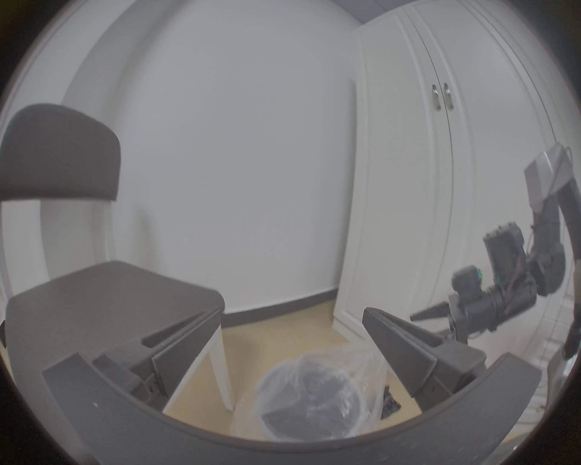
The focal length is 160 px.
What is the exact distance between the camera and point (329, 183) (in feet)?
2.78

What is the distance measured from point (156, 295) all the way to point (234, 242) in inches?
17.55

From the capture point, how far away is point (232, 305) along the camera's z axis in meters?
0.68

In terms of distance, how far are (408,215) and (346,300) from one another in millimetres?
462

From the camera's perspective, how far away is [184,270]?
0.55 metres

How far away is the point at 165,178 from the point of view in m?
0.46

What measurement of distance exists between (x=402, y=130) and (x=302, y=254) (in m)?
0.73

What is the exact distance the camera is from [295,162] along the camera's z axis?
2.356 ft

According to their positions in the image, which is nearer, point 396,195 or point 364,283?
point 396,195

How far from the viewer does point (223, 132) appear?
531mm

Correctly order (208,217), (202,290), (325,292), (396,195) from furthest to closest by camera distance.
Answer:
(325,292)
(208,217)
(396,195)
(202,290)

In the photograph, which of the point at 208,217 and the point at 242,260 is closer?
the point at 208,217

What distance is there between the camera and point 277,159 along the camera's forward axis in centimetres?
67.0

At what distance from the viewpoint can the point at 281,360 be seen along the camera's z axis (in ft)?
1.75

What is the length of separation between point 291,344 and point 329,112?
48.26 inches

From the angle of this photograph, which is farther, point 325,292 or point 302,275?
point 325,292

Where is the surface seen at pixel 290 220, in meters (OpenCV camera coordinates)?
(0.001, -0.061, 0.765)

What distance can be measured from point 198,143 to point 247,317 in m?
0.82

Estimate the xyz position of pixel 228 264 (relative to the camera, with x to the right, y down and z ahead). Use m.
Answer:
(-0.268, 0.136, 0.643)

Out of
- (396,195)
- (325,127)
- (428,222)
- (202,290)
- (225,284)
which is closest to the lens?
(202,290)

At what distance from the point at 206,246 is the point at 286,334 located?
0.56m

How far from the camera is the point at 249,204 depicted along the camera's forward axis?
2.124 ft

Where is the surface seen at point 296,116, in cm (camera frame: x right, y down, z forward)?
(3.1, -57.7, 66.5)
